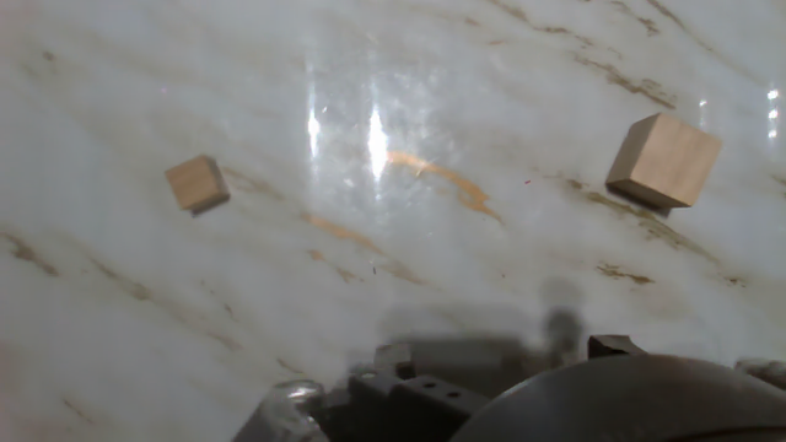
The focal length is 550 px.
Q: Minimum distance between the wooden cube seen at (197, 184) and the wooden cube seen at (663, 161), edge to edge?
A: About 278 mm
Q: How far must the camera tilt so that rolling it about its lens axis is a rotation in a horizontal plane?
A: About 1 deg
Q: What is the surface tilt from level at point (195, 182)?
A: About 2 deg
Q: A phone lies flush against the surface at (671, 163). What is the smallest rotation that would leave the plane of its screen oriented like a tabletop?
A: About 2 deg
